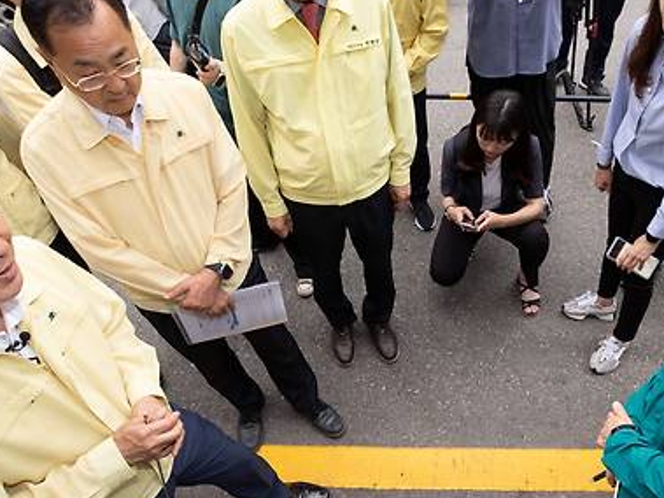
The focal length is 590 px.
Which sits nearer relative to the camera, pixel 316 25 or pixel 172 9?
pixel 316 25

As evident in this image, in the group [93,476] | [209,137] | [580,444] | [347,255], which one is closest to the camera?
[93,476]

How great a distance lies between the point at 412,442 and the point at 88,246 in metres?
1.47

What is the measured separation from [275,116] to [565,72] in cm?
341

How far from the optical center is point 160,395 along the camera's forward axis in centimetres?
165

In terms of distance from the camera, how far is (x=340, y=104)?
2.16 m

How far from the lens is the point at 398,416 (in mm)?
2582

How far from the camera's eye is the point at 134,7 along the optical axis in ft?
11.3

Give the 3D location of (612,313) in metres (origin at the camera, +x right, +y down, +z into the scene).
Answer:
(1.41, 0.32, 2.82)

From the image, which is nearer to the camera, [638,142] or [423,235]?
[638,142]

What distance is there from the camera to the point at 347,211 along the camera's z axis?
2.41 metres

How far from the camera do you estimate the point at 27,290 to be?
1.48m

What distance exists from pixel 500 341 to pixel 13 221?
2.13 m

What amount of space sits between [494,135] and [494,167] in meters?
0.25

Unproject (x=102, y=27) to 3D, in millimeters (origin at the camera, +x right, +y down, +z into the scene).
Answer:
(-589, -575, 1658)

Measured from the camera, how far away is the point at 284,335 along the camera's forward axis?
94.1 inches

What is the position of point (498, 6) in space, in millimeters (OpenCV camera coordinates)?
(849, -1222, 2980)

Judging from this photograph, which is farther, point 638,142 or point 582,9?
point 582,9

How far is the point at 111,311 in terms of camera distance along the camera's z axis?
168cm

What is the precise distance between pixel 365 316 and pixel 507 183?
0.96 m

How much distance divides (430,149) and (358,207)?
205cm

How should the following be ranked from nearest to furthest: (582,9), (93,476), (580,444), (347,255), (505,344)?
(93,476)
(580,444)
(505,344)
(347,255)
(582,9)

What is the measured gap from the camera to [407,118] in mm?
2395
